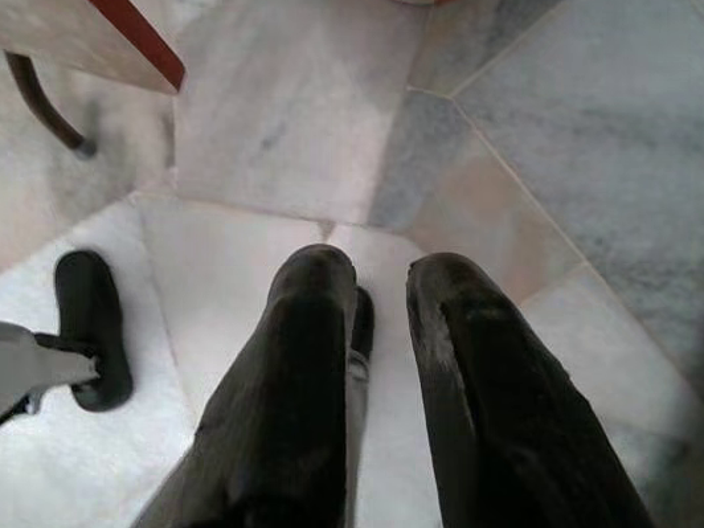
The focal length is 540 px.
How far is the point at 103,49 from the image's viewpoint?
303 millimetres

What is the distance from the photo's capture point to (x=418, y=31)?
0.64m

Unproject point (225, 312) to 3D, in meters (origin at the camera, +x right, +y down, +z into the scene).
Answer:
(-0.158, 0.060, 0.663)

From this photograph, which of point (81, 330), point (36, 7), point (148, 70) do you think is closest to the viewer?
point (36, 7)

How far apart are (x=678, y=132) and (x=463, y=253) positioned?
11.87 inches

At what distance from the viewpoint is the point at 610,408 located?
66.2 centimetres

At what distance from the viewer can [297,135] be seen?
25.56 inches

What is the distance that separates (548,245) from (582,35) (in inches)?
10.28

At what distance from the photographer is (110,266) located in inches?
26.13

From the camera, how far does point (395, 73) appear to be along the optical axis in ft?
2.10

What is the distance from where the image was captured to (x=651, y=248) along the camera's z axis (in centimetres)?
64.8

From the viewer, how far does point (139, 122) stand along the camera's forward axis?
65.0 centimetres

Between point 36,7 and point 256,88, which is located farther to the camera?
point 256,88

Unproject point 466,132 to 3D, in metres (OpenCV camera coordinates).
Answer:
(0.140, -0.161, 0.644)

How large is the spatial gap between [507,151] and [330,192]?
22.3cm

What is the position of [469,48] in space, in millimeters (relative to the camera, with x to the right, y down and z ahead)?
(143, -264, 638)

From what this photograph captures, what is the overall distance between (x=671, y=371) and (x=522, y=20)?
1.533 ft

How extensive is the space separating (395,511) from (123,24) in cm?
61.7

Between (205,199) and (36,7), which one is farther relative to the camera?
(205,199)

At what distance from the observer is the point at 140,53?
0.990 feet

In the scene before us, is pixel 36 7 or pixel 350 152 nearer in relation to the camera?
pixel 36 7

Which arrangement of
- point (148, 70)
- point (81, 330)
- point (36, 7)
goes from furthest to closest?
1. point (81, 330)
2. point (148, 70)
3. point (36, 7)

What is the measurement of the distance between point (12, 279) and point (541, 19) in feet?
2.41
